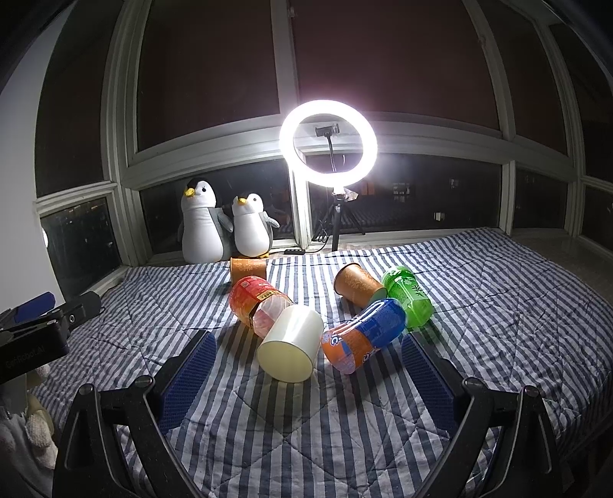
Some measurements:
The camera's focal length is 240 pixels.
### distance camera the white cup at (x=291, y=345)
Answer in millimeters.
266 millimetres

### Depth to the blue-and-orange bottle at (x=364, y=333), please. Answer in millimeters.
289 millimetres

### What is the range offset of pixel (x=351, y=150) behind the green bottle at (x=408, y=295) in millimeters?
319 millimetres

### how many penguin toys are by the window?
two

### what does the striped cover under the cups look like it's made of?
It looks like quilted fabric.

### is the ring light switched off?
no, it's on

